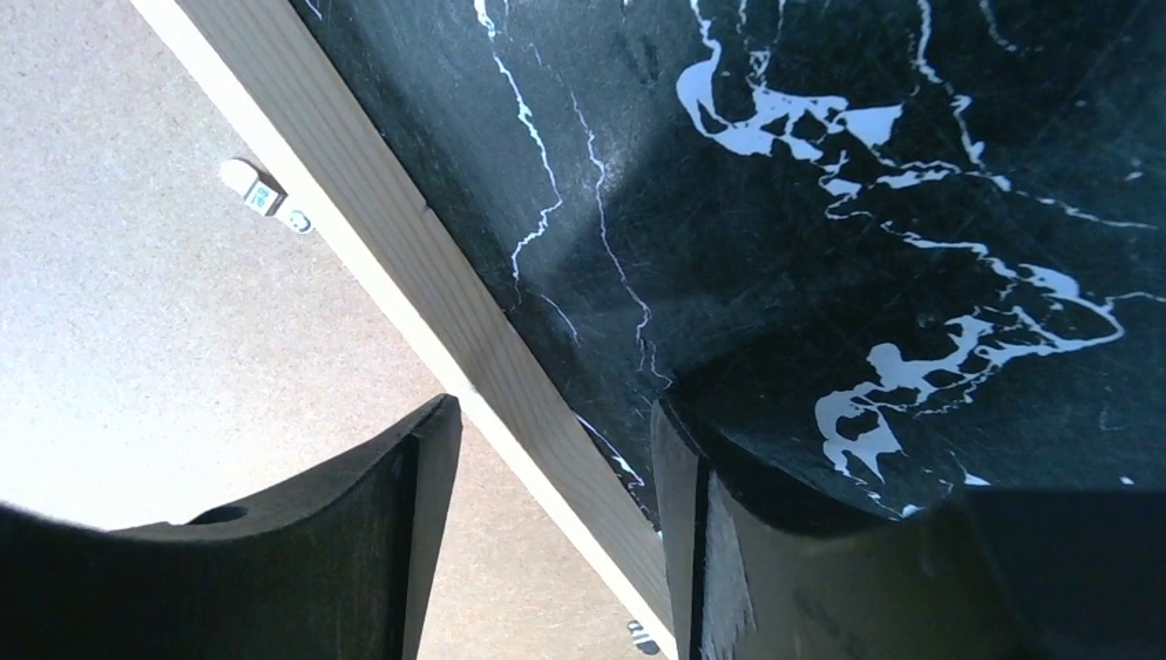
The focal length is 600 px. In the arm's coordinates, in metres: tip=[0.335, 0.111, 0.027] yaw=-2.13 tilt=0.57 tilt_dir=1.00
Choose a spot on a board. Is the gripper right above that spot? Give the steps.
Board: pixel (795, 206)
Where the gripper would land: (585, 364)
Gap right in the picture ~ 0.038 m
Gap up in the picture ~ 0.067 m
Picture right, in the arm's axes = (cos(yaw), sin(yaw)) = (cos(-2.13), sin(-2.13)) = (-0.531, -0.848)
Picture up, in the arm's axes = (-sin(yaw), cos(yaw)) = (0.848, -0.531)
Move = gap right * picture right + gap up * picture up = 0.038 * (-0.531, -0.848) + 0.067 * (0.848, -0.531) = (0.037, -0.068) m
New position = tip + move = (0.335, 0.111) + (0.037, -0.068) = (0.372, 0.043) m
Distance to move = sqrt(0.037**2 + (-0.068)**2) = 0.077 m
Lined up (within 0.02 m)? 0.077 >= 0.02, so no
